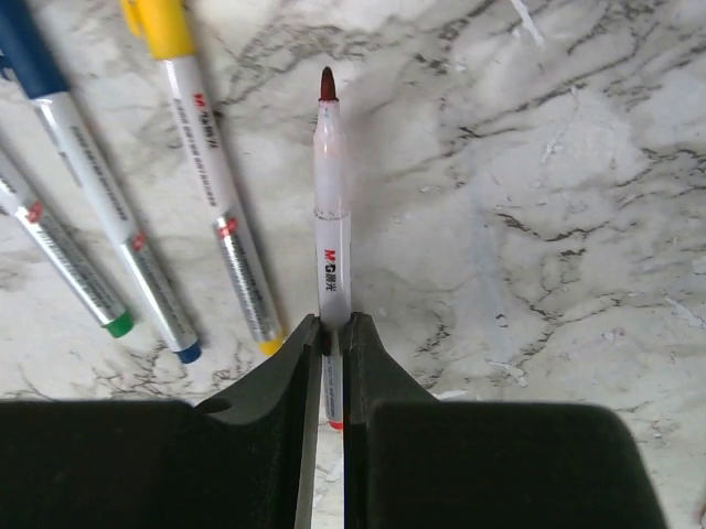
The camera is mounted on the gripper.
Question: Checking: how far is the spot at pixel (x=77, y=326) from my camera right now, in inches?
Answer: 7.0 inches

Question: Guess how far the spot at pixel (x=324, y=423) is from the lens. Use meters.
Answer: 0.186 meters

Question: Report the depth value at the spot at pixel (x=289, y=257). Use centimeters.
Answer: 14.6 centimeters

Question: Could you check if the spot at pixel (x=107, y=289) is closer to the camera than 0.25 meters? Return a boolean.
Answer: True

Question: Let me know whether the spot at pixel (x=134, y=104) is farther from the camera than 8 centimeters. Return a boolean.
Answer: True

